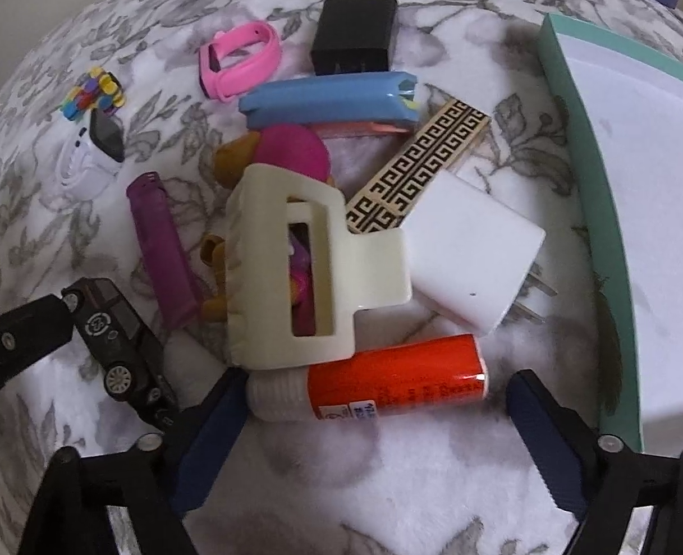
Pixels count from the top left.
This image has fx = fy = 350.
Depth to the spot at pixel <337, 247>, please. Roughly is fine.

100 millimeters

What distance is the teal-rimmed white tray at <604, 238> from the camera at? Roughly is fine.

101 millimeters

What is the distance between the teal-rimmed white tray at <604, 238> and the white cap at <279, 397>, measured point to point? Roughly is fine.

129 millimeters

